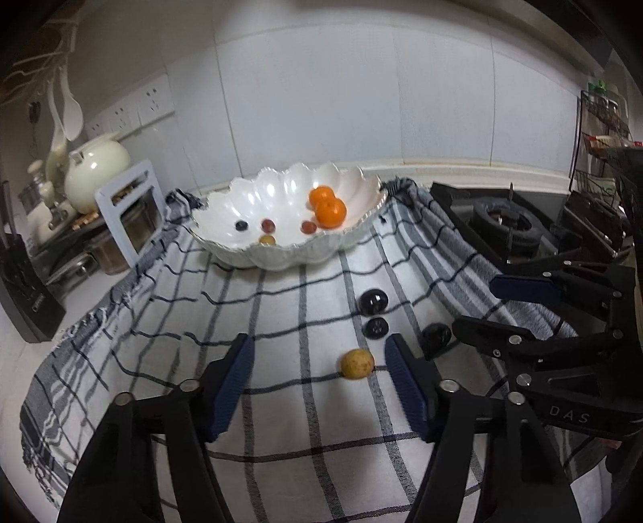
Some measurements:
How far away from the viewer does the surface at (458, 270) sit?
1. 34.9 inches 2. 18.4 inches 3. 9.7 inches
3
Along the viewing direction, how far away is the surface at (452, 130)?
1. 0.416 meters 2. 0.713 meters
1
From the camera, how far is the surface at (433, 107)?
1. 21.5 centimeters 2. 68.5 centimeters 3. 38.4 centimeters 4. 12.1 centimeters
3
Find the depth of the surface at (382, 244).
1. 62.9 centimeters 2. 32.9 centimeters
2
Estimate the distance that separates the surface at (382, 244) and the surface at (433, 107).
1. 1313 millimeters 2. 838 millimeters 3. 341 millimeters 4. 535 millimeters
3
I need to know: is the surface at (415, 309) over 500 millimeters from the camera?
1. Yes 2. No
2
